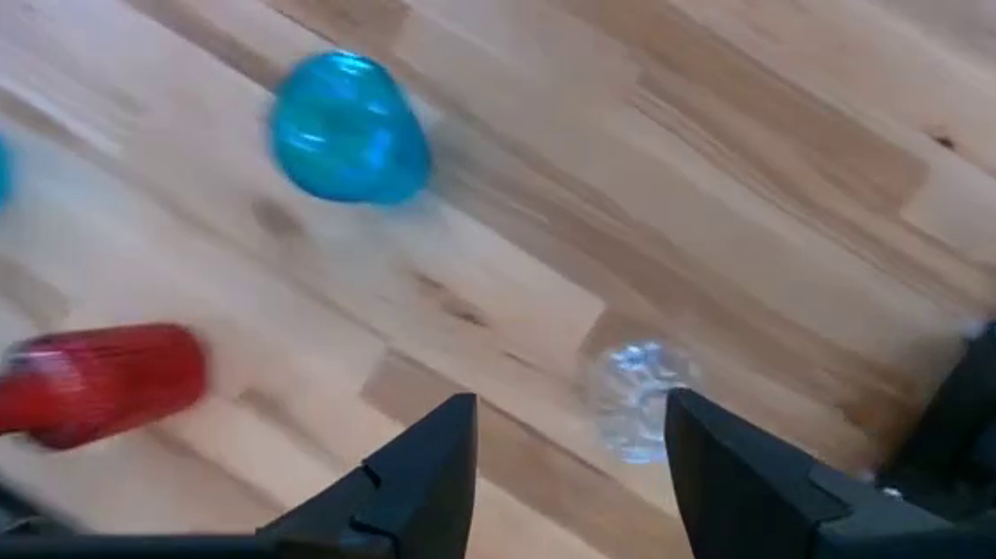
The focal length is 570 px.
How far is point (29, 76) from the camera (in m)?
0.364
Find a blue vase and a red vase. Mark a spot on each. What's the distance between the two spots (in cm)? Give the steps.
Blue vase: at (345, 132), depth ≈ 25.6 cm
Red vase: at (88, 384), depth ≈ 27.8 cm
Difference in the image plane ≈ 17.7 cm
Depth difference = 27.8 - 25.6 = 2.2 cm
Straight-line distance = √(difference in the image plane² + depth difference²) = √(17.7² + 2.2²) = 17.8 cm
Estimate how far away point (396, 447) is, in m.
0.080
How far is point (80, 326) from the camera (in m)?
0.373
